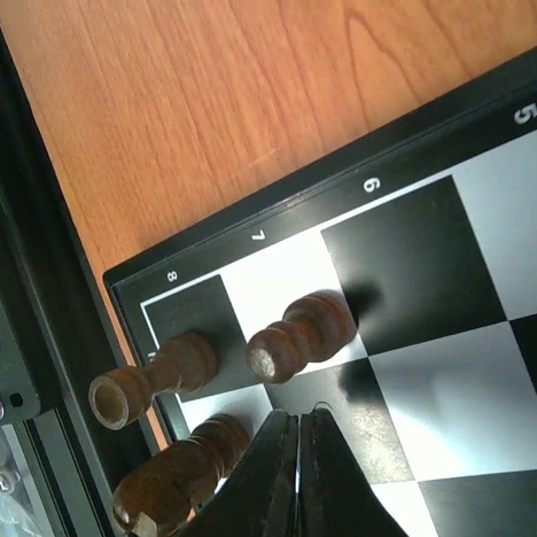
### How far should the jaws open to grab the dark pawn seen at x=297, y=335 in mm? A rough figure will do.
14

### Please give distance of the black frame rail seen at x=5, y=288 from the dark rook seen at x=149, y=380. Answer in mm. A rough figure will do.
122

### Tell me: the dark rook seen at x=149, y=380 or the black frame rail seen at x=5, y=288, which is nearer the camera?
dark rook

